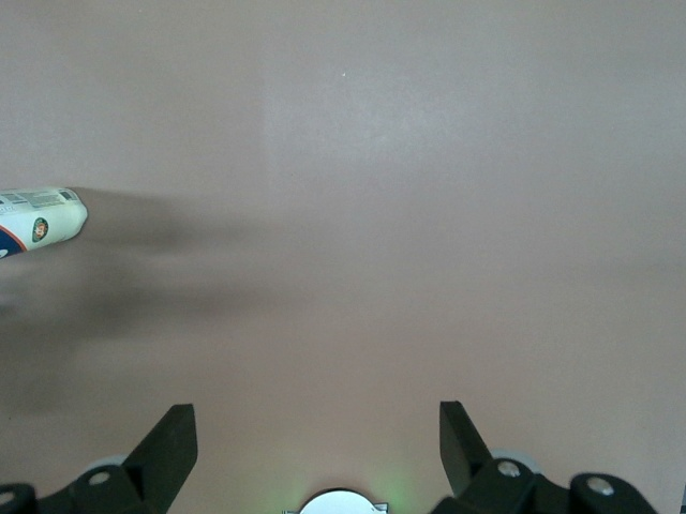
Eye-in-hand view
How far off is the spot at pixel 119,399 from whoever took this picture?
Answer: Maybe 64.2cm.
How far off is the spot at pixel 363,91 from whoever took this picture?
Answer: Maybe 57.5cm.
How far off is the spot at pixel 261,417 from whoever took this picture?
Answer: Maybe 67.4cm.
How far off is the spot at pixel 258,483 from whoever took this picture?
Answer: Maybe 70.4cm.
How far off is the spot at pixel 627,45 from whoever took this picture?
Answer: Maybe 59.5cm.
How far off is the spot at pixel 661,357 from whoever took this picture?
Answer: Maybe 72.6cm.
